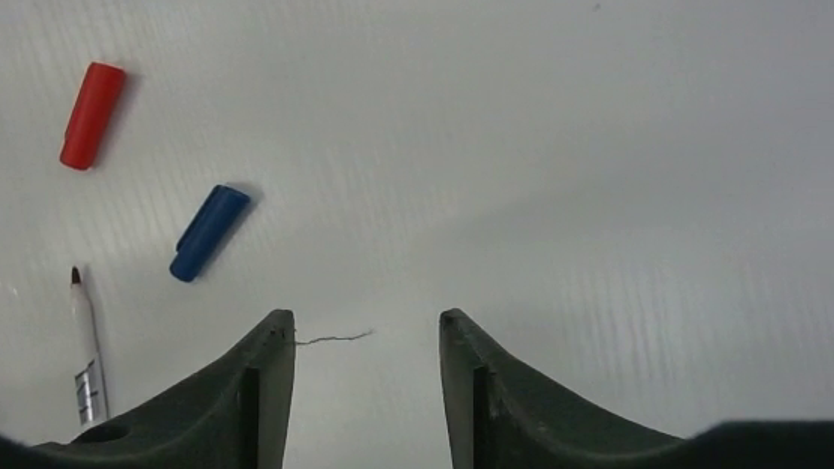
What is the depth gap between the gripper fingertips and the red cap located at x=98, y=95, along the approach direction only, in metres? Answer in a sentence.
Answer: Depth-wise, along the approach, the red cap located at x=98, y=95 lies in front of the fingers by 0.100 m.
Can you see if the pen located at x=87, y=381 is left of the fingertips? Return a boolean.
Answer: true
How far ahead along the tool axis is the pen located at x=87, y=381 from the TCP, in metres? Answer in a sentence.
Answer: The pen located at x=87, y=381 lies ahead of the gripper tips, along the gripper axis, by 0.032 m.
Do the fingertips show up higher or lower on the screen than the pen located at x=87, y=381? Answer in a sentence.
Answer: The fingertips are higher in the photo.
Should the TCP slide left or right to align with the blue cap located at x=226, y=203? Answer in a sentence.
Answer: For alignment with the blue cap located at x=226, y=203, the direction of travel is left.
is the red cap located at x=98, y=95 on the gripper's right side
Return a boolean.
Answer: false
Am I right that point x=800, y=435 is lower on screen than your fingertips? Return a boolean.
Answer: True.
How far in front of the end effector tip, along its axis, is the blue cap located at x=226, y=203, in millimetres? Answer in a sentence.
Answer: The axial distance from the jaws to the blue cap located at x=226, y=203 is 71 mm.
